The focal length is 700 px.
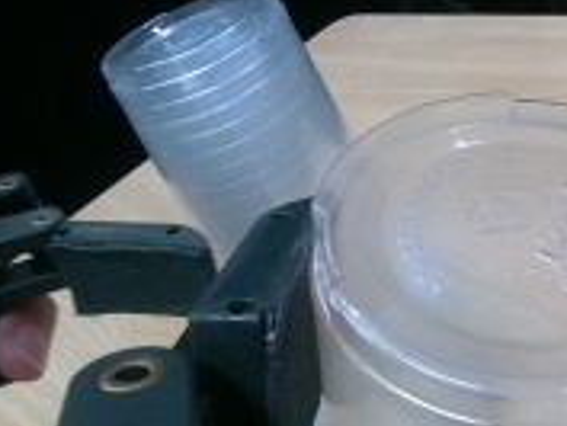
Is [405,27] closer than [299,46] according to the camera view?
No

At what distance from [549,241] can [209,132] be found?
0.387 feet

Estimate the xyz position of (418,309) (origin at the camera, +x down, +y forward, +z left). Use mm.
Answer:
(10, 74, -15)

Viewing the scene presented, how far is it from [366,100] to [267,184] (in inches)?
14.65

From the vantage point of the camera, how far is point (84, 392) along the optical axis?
69 mm

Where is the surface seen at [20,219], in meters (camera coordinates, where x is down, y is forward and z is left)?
(0.002, 0.189, 0.063)

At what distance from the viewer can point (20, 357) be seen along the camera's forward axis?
0.637 feet

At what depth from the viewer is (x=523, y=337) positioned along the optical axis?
0.069 meters

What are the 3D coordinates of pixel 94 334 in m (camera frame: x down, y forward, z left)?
(0.072, 0.442, 0.107)

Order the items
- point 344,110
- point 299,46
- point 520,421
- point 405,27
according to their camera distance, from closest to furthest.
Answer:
1. point 520,421
2. point 299,46
3. point 344,110
4. point 405,27

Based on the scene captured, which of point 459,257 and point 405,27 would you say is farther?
point 405,27

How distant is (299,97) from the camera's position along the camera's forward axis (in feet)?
0.614

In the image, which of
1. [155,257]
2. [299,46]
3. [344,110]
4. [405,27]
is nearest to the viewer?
[155,257]

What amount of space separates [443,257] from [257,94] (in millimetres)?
111

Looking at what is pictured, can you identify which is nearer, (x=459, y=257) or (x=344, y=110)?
(x=459, y=257)

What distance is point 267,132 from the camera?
183mm

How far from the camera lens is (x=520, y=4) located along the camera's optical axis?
1.561 metres

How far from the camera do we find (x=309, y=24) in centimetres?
151.2

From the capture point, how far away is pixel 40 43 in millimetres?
1191

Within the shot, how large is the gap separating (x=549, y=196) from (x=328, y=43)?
24.50 inches

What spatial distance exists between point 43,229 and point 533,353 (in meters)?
0.142

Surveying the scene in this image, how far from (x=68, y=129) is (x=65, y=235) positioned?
43.90 inches

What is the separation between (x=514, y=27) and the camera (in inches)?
21.32
